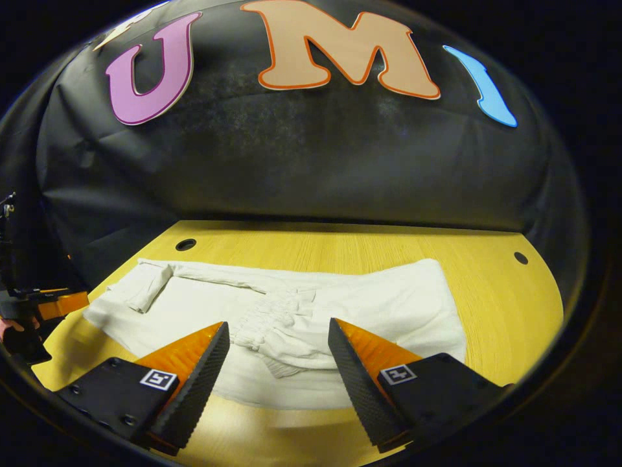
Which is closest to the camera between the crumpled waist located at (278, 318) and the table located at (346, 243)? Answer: the crumpled waist
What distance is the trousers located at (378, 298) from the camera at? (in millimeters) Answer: 240 mm
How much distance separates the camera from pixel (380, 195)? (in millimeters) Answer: 397 mm
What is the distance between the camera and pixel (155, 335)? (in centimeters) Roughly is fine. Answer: 19 cm
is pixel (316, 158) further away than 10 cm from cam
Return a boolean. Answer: true
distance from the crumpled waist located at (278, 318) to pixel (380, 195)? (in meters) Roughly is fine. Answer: 0.32 m
